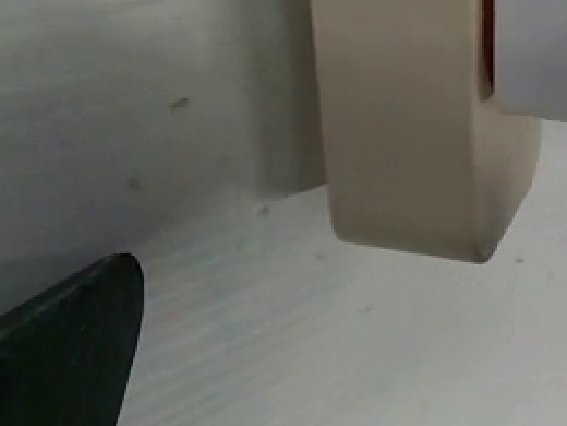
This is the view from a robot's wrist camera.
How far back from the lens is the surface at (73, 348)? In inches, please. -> 4.9
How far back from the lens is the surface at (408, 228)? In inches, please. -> 5.8
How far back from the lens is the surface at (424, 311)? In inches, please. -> 8.5
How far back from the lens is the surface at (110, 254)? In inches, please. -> 6.1
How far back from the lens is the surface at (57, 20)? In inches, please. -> 5.2
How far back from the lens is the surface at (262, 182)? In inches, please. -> 6.7
